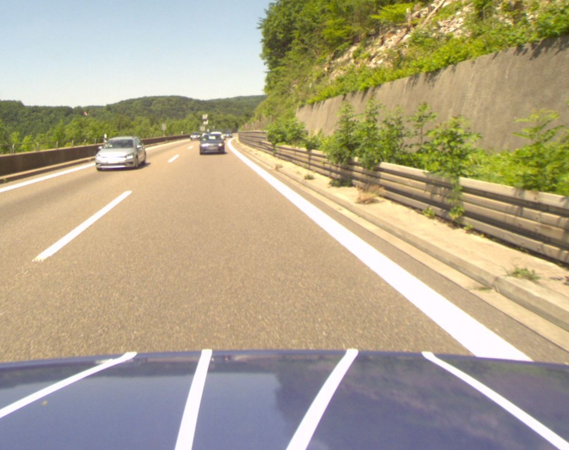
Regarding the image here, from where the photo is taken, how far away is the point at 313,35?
142 feet

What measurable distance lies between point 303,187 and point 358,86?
6549 millimetres

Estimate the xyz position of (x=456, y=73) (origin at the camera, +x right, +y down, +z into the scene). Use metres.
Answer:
(3.76, -3.42, 9.92)

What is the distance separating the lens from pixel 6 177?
46.9 feet

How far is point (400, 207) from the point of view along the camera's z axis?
780cm

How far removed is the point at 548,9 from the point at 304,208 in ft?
27.5

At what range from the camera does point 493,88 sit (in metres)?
8.59

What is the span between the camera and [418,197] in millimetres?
7196

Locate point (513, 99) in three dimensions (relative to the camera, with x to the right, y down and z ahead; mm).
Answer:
(3932, -2252, 8101)

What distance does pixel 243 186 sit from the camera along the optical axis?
12509mm

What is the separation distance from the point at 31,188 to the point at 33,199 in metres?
2.62

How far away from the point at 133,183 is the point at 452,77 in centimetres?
977

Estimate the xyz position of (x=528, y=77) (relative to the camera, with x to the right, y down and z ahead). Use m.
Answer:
(4.06, -2.56, 7.80)

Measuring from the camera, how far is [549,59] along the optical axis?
24.2 feet

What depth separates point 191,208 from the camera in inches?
362

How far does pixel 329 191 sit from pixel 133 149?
1106cm

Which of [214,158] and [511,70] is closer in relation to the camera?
[511,70]

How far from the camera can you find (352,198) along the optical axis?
972cm

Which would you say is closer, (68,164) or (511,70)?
(511,70)

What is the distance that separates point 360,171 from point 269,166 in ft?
30.7

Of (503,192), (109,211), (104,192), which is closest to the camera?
(503,192)

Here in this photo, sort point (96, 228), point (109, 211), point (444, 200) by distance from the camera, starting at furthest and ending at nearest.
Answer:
point (109, 211) > point (96, 228) > point (444, 200)
